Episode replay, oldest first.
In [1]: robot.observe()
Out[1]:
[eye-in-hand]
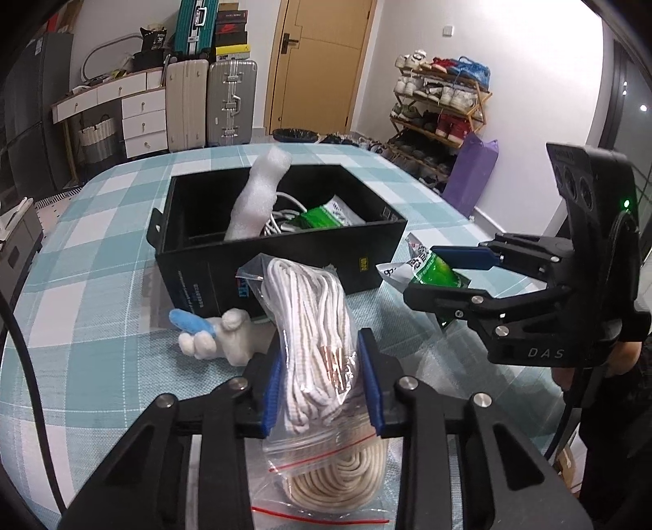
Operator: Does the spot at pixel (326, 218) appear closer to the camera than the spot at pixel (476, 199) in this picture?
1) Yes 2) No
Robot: 1
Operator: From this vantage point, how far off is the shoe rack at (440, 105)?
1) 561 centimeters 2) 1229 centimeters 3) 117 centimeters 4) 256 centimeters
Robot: 3
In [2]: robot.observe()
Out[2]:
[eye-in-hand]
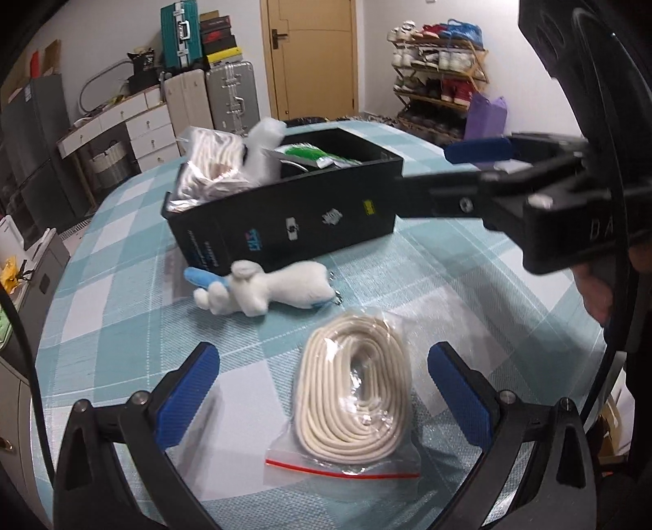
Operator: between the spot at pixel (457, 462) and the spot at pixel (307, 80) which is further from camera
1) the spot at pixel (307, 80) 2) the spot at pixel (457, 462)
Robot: 1
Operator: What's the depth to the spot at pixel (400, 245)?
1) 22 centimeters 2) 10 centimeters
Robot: 1
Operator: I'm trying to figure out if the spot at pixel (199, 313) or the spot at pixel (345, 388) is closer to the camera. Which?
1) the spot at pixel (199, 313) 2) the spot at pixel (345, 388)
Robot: 2
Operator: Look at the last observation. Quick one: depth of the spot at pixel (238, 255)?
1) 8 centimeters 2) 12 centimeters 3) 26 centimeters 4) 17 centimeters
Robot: 4
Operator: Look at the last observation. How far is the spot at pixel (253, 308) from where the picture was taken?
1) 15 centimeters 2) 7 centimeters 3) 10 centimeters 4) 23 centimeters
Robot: 1
